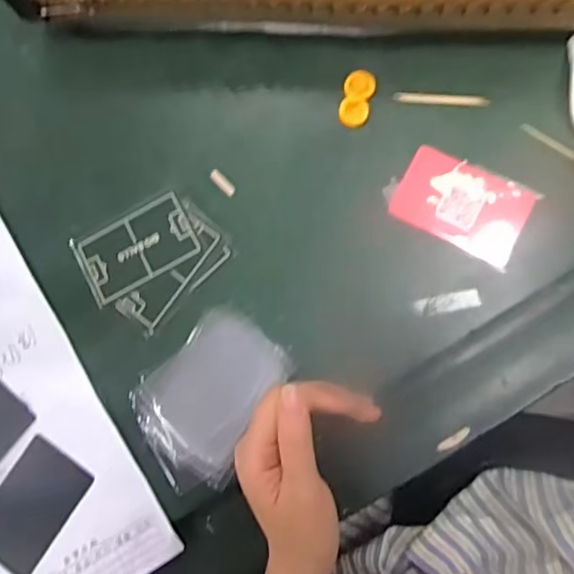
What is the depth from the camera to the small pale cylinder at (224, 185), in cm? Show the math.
Edges: (211, 171), (234, 194)
Physical size parallel to the image plane ≈ 2.4 cm
Size in the image = sqrt((234 - 211)^2 + (194 - 171)^2) = 33 px
Focal length ≈ 590 px
Distance from the camera = focal length * physical size / size in the image = 590 * 2.4 / 33 = 42.9 cm
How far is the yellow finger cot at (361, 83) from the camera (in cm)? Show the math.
Edges: (343, 84), (376, 84)
Physical size parallel to the image plane ≈ 2.4 cm
Size in the image = 376 - 343 = 33 px
Distance from the camera = focal length * physical size / size in the image = 590 * 2.4 / 33 = 42.9 cm
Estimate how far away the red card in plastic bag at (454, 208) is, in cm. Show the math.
Edges: (404, 174), (520, 232)
Physical size parallel to the image plane ≈ 9.0 cm
Size in the image = sqrt((520 - 404)^2 + (232 - 174)^2) = 130 px
Distance from the camera = focal length * physical size / size in the image = 590 * 9.0 / 130 = 40.8 cm
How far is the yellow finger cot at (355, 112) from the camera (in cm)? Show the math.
Edges: (337, 112), (369, 112)
Physical size parallel to the image plane ≈ 2.3 cm
Size in the image = 369 - 337 = 32 px
Distance from the camera = focal length * physical size / size in the image = 590 * 2.3 / 32 = 42.4 cm
